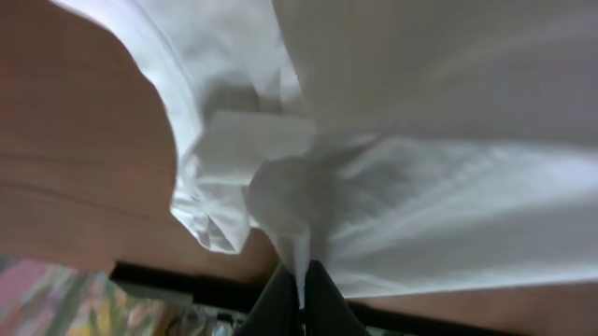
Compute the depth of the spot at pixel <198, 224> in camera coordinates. 0.207m
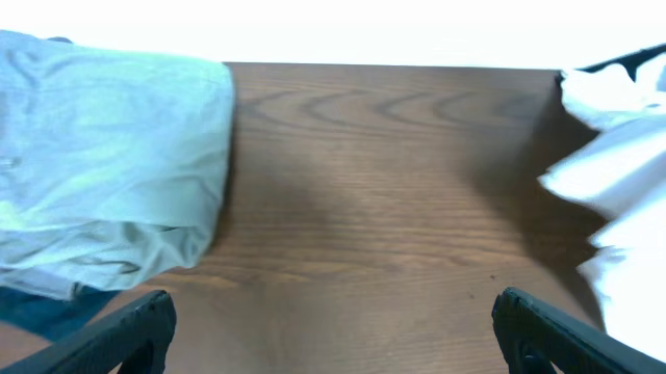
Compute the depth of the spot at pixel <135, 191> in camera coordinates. 0.278m
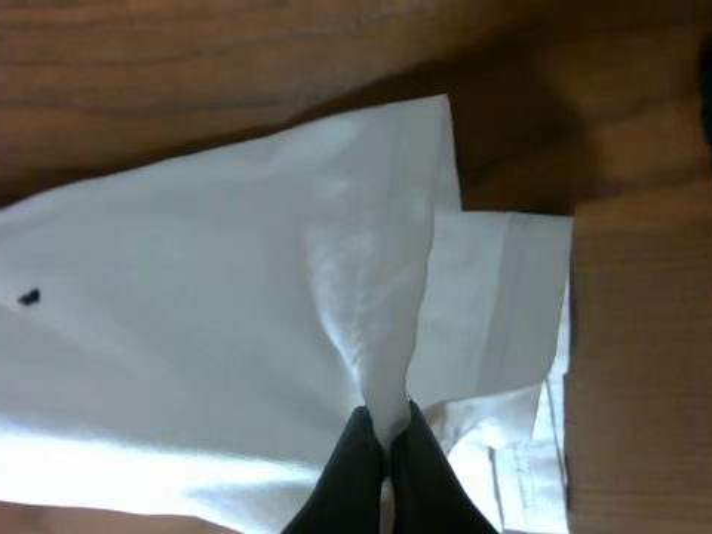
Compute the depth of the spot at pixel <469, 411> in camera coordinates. 0.172m
